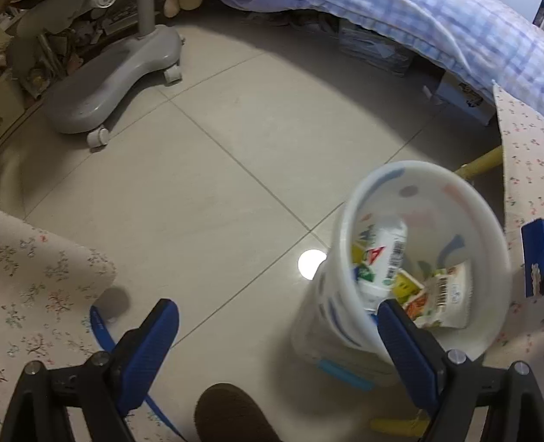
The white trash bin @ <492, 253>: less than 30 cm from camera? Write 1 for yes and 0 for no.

1

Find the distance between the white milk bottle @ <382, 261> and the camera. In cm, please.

27.2

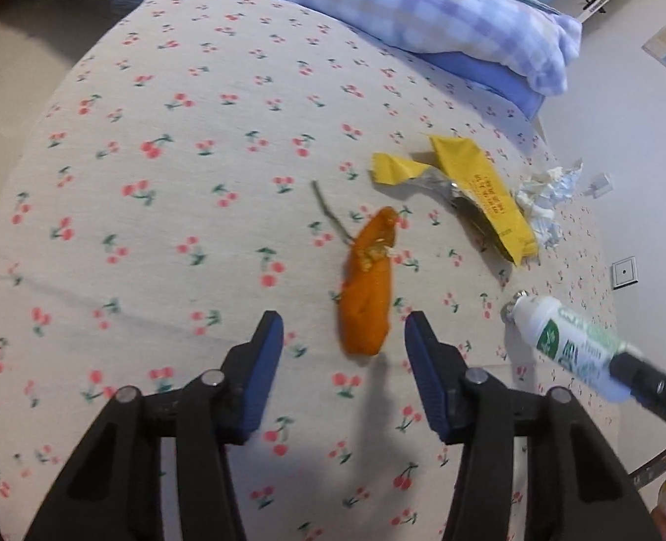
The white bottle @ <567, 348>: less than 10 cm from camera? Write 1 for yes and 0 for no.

0

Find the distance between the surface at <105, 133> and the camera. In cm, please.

12.2

